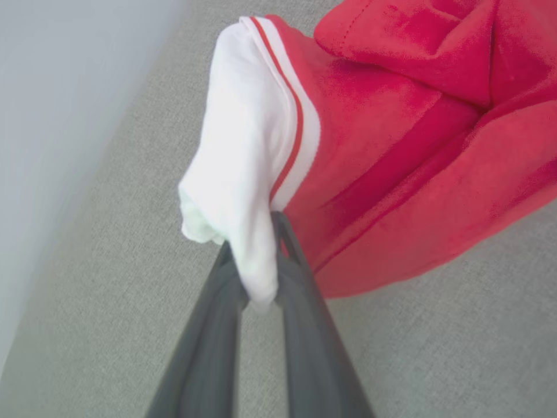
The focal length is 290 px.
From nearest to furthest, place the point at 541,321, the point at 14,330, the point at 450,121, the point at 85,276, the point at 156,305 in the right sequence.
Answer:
the point at 450,121
the point at 541,321
the point at 156,305
the point at 85,276
the point at 14,330

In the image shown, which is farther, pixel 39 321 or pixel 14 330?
pixel 14 330

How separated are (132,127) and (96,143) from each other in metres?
0.185

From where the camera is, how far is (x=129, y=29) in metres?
0.386

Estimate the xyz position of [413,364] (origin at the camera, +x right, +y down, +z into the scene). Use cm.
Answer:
(8.9, 10.3, 18.8)

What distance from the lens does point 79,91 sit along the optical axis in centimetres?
38.1

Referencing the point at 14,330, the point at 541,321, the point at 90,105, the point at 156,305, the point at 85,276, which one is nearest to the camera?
the point at 541,321

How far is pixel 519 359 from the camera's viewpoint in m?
0.174

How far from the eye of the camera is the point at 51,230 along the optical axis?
0.458m

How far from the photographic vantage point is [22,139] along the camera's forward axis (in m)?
0.357

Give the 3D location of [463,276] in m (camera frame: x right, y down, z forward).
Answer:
(0.121, 0.044, 0.185)

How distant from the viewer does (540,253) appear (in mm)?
175

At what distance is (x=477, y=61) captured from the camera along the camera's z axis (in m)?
0.131

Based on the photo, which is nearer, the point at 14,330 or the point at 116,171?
the point at 116,171

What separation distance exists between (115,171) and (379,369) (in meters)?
0.311

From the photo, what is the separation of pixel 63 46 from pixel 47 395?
0.413 m

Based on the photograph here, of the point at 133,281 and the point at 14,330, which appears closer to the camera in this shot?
the point at 133,281

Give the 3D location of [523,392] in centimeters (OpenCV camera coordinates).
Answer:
(15.4, 11.5, 17.3)

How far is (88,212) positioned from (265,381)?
261 mm

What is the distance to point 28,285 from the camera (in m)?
0.476

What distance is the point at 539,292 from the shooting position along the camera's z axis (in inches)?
6.86

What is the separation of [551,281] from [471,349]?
0.066 meters

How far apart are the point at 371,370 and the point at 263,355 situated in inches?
3.05
